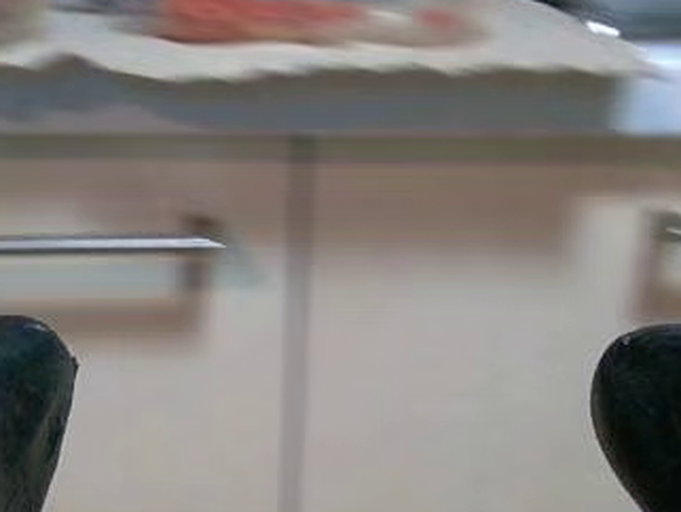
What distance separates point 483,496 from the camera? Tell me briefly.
The depth of point 483,496 is 53.1 cm.
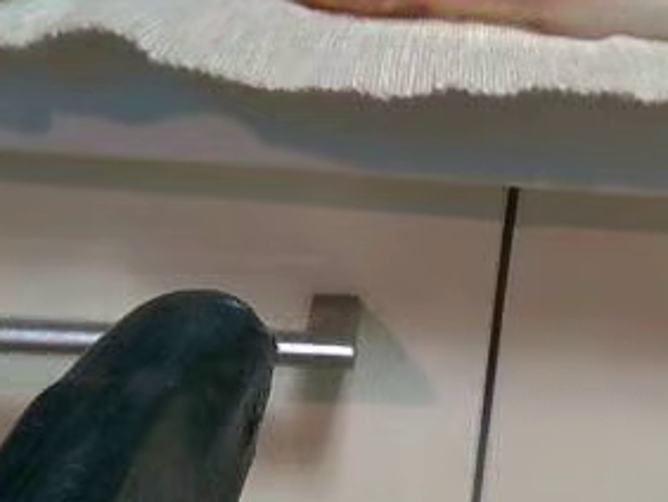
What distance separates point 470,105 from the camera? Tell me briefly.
The depth of point 470,105 is 24.1 cm.
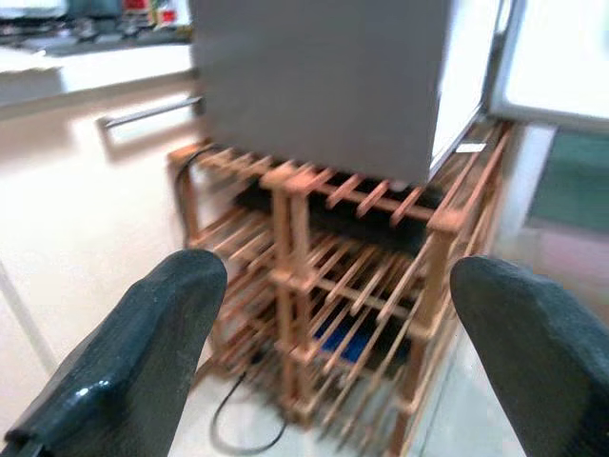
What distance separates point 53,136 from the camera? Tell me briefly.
The depth of point 53,136 is 51.3 cm.
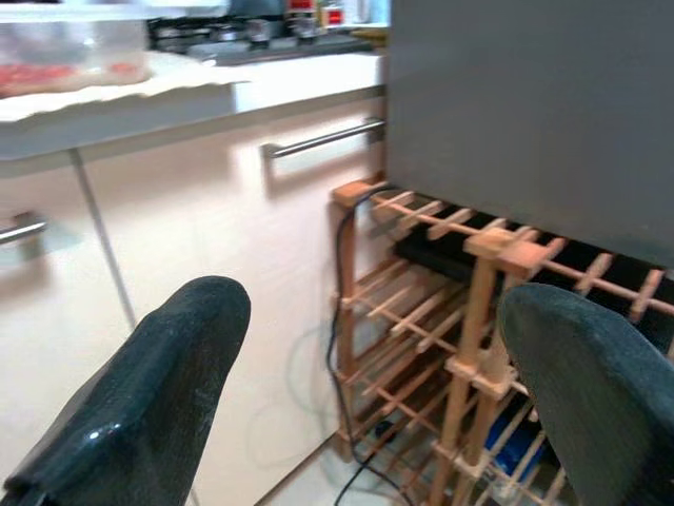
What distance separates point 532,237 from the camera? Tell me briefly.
The depth of point 532,237 is 48.6 cm.
